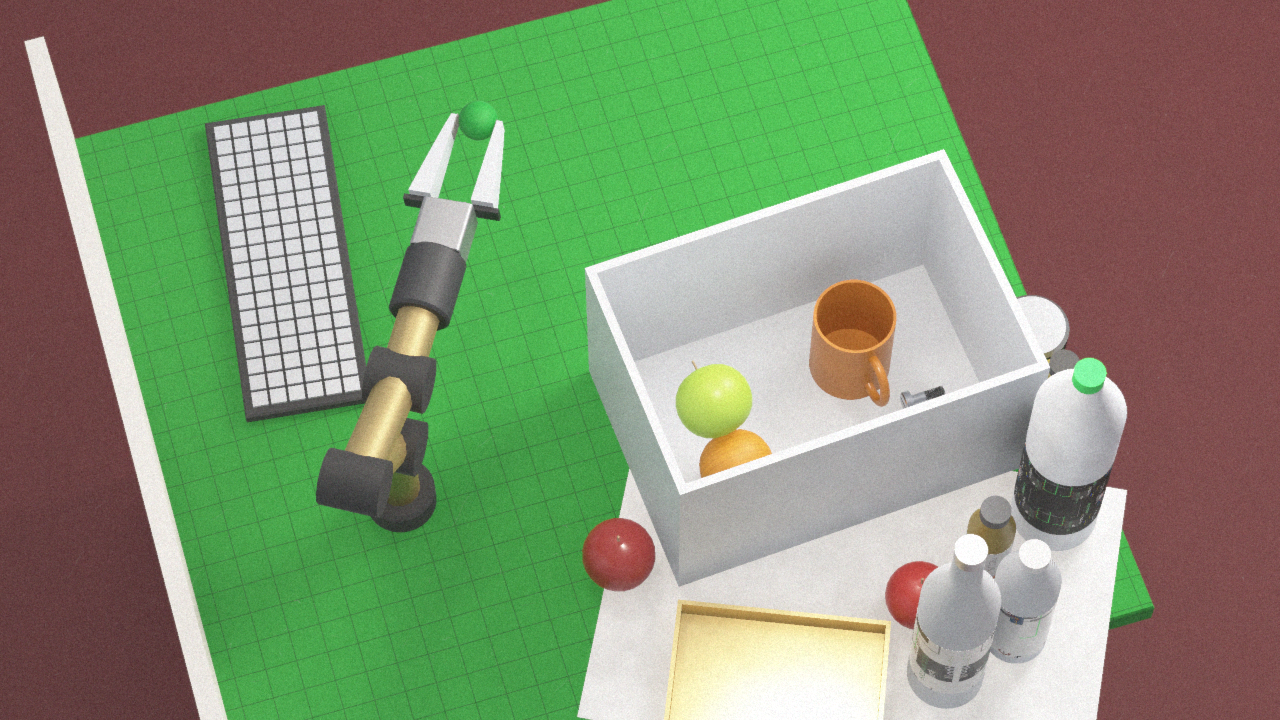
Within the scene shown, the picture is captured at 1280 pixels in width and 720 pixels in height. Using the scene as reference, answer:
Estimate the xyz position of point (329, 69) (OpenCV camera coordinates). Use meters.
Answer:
(-0.430, -0.403, 4.556)

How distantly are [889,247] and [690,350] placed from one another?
23.2cm

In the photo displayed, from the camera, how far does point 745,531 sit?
10.596 ft

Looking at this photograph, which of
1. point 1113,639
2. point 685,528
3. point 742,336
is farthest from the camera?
point 1113,639

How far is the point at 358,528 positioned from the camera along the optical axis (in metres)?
3.322

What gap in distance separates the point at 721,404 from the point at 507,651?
325 mm

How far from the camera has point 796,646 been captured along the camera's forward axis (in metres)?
3.258

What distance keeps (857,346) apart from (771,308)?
97 mm

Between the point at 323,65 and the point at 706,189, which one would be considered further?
the point at 323,65

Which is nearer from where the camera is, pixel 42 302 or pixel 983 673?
pixel 983 673

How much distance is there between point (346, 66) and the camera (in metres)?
4.558

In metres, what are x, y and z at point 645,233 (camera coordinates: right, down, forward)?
(0.006, -0.134, 3.476)

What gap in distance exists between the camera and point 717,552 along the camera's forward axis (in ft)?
10.663

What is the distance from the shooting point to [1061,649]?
3258mm

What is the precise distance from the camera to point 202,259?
3464 millimetres

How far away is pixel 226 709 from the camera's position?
3.234 m

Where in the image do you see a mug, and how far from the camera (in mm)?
[853,341], 3408 mm

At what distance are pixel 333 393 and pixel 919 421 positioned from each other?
623mm
